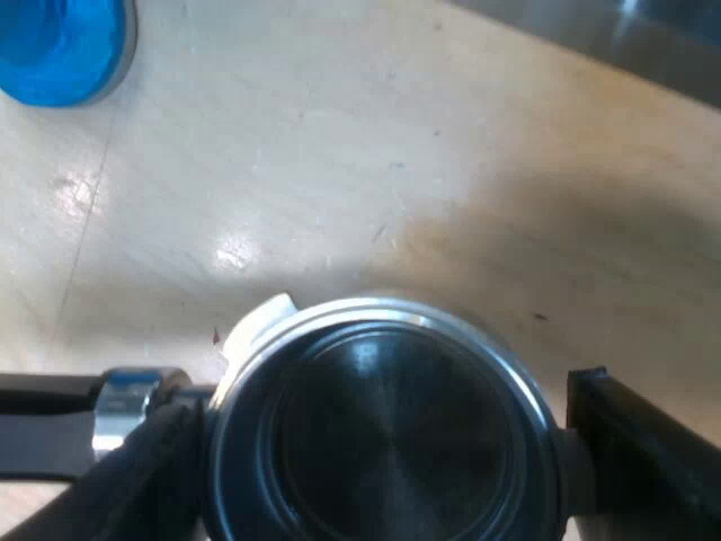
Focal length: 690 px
> I want to know how far the point at [401, 33] is from the point at [402, 67]. Give it in mm. Answer in JSON.
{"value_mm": 9}
> camera distance: the point at [401, 33] less than the point at [35, 490]? Answer in JSON.
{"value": true}
> Distance from camera to the point at [598, 346]: does it exceed 300 mm? Answer in JSON.
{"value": false}
